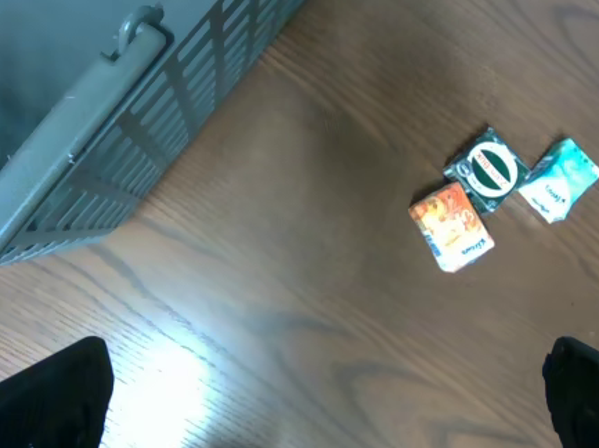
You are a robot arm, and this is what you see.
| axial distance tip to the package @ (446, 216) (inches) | 12.2 |
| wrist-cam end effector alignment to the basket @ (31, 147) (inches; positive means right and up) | (-4.4, 0.7) |
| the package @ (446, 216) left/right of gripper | right |
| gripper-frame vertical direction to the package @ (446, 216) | down |
